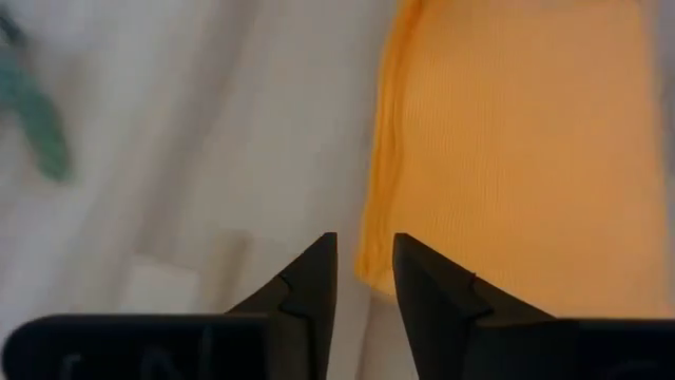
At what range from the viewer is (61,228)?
192mm

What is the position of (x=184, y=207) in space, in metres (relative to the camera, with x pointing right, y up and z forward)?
(-0.088, -0.008, 0.192)

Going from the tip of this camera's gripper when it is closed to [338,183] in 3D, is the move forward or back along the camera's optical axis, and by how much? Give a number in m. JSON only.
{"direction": "forward", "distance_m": 0.082}

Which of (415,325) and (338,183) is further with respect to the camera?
(338,183)

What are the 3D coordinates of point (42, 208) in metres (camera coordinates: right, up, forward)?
(-0.173, -0.009, 0.196)

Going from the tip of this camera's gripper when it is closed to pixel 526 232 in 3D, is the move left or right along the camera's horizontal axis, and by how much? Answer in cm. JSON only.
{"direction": "right", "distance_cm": 8.8}

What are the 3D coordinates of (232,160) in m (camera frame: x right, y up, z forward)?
(-0.062, 0.019, 0.198)

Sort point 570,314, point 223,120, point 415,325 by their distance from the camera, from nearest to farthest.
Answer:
1. point 415,325
2. point 570,314
3. point 223,120

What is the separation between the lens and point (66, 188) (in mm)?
199

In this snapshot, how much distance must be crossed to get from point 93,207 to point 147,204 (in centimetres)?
3.2

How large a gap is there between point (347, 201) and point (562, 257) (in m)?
0.116

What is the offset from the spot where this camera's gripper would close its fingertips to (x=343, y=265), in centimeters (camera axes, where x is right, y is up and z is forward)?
(-0.9, -1.9, 7.0)

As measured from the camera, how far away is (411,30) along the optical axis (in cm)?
20.9

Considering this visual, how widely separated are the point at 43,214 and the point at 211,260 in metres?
0.105

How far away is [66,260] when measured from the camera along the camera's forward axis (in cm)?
18.7

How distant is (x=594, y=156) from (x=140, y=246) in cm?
25.7

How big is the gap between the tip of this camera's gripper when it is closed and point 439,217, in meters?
0.082

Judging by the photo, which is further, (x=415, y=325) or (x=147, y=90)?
(x=147, y=90)

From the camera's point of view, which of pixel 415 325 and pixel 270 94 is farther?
pixel 270 94

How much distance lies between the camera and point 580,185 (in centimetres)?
18.5

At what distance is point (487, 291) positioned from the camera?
0.068 meters

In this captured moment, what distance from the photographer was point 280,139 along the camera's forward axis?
200 millimetres

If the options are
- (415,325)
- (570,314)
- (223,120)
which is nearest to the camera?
(415,325)

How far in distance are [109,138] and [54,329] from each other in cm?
21.0

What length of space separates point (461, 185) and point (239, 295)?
132 millimetres

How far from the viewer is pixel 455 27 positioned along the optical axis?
21.1cm

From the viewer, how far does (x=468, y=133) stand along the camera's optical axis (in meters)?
0.193
